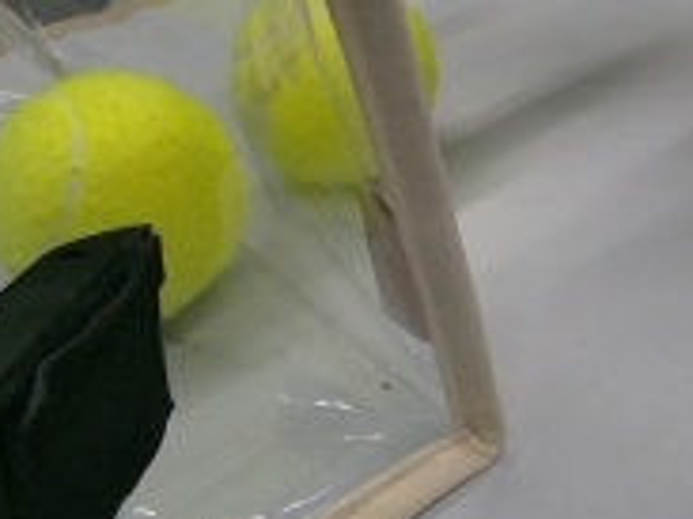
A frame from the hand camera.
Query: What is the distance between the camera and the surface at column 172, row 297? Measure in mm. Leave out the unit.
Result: 217
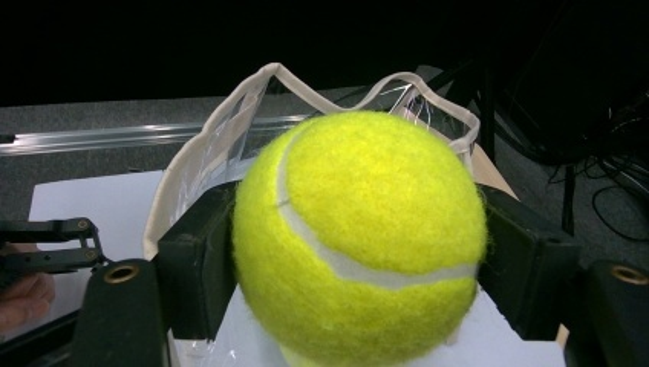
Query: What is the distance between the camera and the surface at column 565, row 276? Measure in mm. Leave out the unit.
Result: 68
